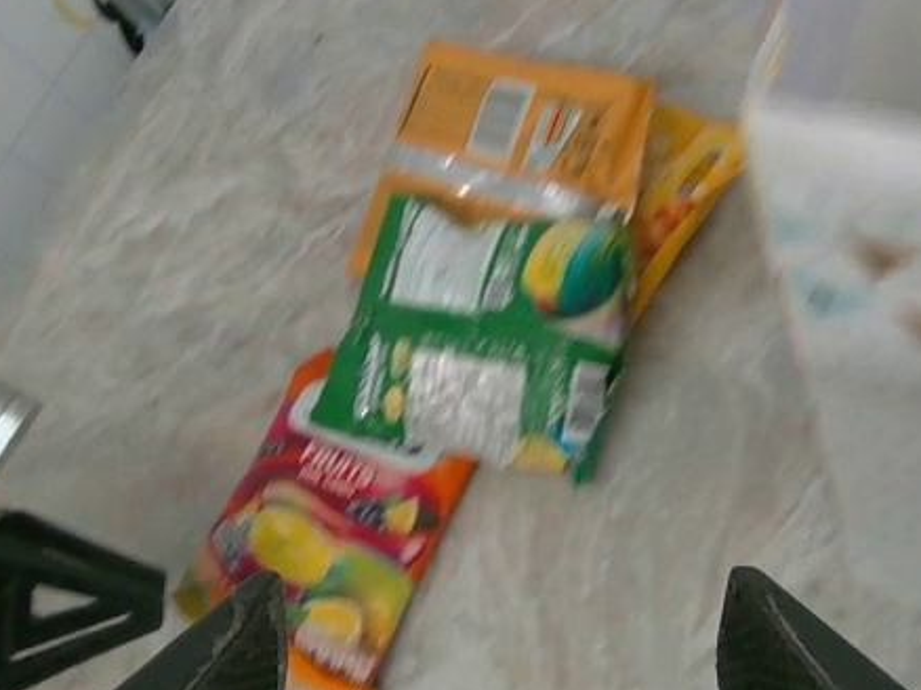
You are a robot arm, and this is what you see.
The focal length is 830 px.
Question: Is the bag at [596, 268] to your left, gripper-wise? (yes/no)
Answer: no

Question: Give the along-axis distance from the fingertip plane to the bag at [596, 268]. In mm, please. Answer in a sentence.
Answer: The forward offset of the bag at [596, 268] from the gripper's fingertips along the approach axis is 289 mm.

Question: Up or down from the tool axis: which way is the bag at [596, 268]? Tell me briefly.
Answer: The gripper should go down.

